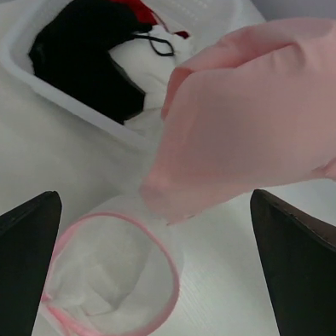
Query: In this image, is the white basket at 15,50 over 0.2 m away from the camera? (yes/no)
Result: Yes
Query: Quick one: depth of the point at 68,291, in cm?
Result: 43.0 cm
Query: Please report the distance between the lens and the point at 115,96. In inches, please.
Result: 17.7 in
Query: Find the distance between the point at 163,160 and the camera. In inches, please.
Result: 9.5 in
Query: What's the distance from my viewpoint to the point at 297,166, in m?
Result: 0.201 m
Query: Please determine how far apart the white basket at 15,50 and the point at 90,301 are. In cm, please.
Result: 33.6 cm
